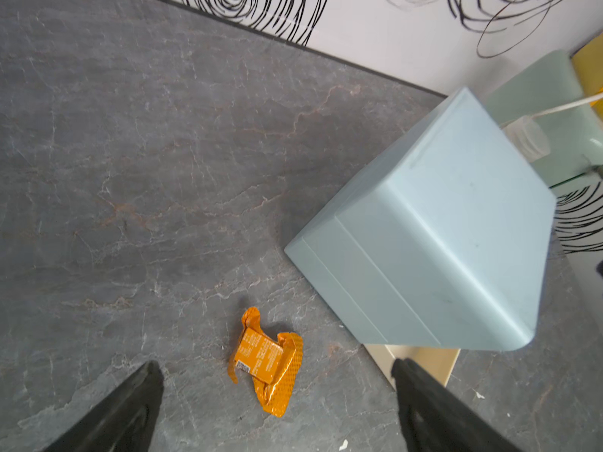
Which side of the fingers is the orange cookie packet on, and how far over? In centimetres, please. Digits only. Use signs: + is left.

0.6

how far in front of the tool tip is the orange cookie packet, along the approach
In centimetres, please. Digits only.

9.6

